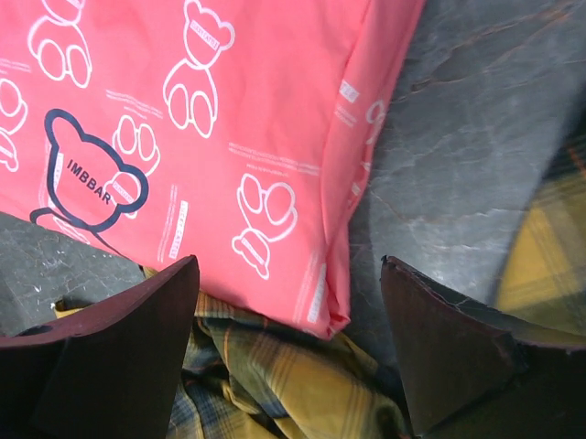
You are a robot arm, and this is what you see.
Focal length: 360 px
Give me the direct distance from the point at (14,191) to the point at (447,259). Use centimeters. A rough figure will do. It comes to 32 cm.
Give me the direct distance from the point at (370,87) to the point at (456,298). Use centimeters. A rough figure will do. It comes to 11 cm.
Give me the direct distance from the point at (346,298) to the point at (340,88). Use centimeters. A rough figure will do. It comes to 13 cm.
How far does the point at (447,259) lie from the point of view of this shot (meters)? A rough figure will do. It's 0.22 m away.
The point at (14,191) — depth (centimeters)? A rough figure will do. It's 27 cm away.
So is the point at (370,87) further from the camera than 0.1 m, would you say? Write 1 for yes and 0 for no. 1
